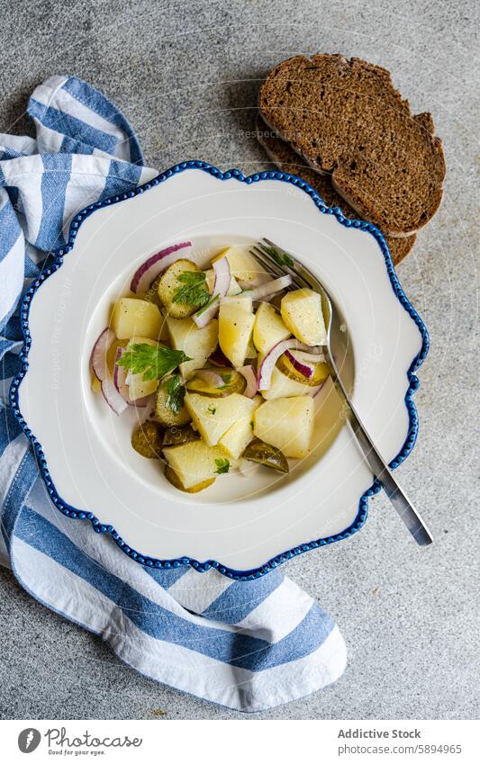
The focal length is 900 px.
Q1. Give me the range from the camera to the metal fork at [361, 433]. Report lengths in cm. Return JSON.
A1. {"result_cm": 52.1}

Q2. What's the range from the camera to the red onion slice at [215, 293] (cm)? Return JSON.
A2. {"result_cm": 52.6}

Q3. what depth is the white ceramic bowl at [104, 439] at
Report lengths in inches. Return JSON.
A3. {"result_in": 21.0}

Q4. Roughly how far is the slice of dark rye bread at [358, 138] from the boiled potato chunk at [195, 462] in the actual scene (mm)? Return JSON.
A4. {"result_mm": 223}

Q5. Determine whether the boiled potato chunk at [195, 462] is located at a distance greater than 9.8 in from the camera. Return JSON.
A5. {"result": true}

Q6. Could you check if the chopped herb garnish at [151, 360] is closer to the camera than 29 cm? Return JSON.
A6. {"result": false}

